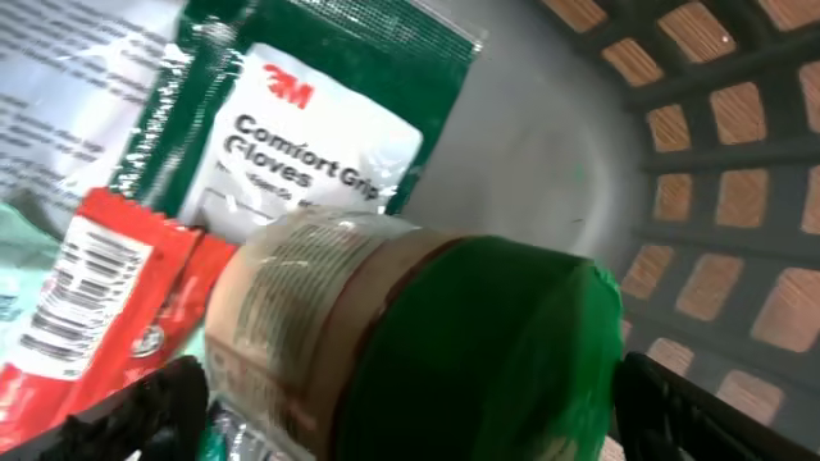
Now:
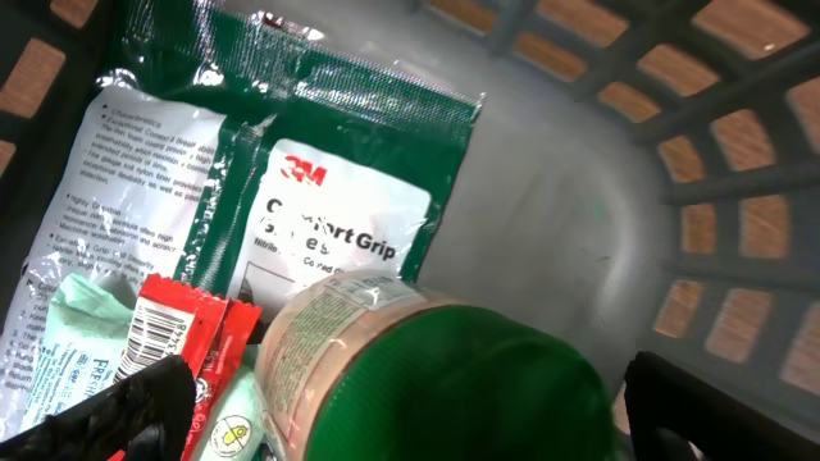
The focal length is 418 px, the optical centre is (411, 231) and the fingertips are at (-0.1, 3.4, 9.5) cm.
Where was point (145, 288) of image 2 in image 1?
[87, 207]
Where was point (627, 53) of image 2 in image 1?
[649, 9]
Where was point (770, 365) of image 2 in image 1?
[741, 323]
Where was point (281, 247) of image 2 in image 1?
[250, 174]
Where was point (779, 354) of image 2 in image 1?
[750, 313]
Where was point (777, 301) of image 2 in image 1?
[748, 266]
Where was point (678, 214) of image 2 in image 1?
[654, 182]
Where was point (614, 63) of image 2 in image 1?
[632, 19]
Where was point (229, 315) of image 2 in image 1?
[198, 251]
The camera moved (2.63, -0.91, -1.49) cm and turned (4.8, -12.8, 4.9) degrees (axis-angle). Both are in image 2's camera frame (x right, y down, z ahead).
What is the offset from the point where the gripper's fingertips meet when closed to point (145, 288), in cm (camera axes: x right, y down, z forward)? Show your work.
In image 1: (87, 207)
Lens distortion: small
Without the rotation = (87, 207) rotated by (-4.8, 12.8, -4.9) degrees = (217, 264)
Disparity in x = 217 - 145 = 72 px
Pixels from centre = 217 - 411 = -194 px
Depth = (focal length × move right - pixels from centre × move ahead) / disparity = (418 × 2.63 - (-194) × (-1.49)) / 72 = (1099.34 - 289.06) / 72 = 810.28 / 72 = 11.3 cm
Right of the camera = (x - centre x) × depth / focal length = (145 - 411) × 11.3 / 418 = -7.2 cm
Down from the camera = (y - centre y) × depth / focal length = (288 - 231) × 11.3 / 418 = 1.5 cm
Offset = (right, down, depth) - fingertips = (-7.2, 1.5, 11.3) - (-0.1, 3.4, 9.5) = (-7.1, -1.9, 1.8) cm
Is that point where the fingertips would close? no
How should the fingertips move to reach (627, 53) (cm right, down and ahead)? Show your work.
In image 1: (649, 9)
Lens distortion: small
Without the rotation = (649, 9) rotated by (-4.8, 12.8, -4.9) degrees = (755, -5)
Disparity in x = 755 - 627 = 128 px
Pixels from centre = 755 - 411 = 344 px
Depth = (focal length × move right - pixels from centre × move ahead) / disparity = (418 × 2.63 - 344 × (-1.49)) / 128 = (1099.34 - (-512.56)) / 128 = 1611.9 / 128 = 12.6 cm
Right of the camera ≈ 6.6 cm
Down from the camera ≈ -5.5 cm
Offset = (right, down, depth) - fingertips = (6.6, -5.5, 12.6) - (-0.1, 3.4, 9.5) = (6.7, -8.9, 3.1) cm
Is that point where the fingertips would close? no
